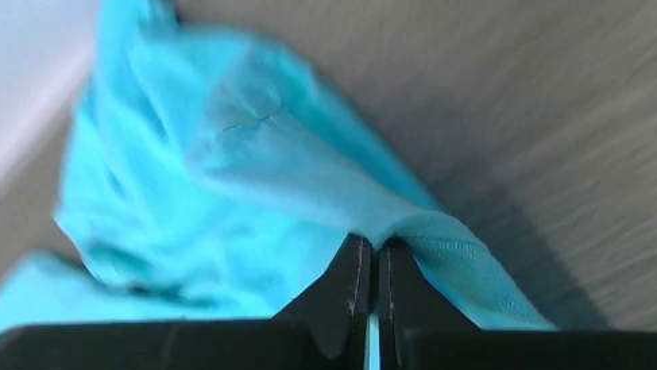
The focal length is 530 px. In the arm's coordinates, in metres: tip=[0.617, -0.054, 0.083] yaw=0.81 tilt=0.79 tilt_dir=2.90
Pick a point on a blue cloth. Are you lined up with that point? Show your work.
Blue cloth: at (220, 173)
Going straight down, the gripper lands at: (452, 200)
Error right in the image: about -0.080 m
Error up in the image: about 0.009 m
Image right, in the arm's axes = (cos(yaw), sin(yaw)) = (cos(0.81), sin(0.81)) = (0.689, 0.724)
Image up, in the arm's axes = (-sin(yaw), cos(yaw)) = (-0.724, 0.689)
Move = error right * image right + error up * image up = -0.080 * (0.689, 0.724) + 0.009 * (-0.724, 0.689) = (-0.062, -0.052) m
Goal = tip + move = (0.617, -0.054) + (-0.062, -0.052) = (0.555, -0.106) m
Distance to move = sqrt((-0.062)^2 + (-0.052)^2) = 0.081 m
Lined up (within 0.02 m)? 0.081 >= 0.02, so no
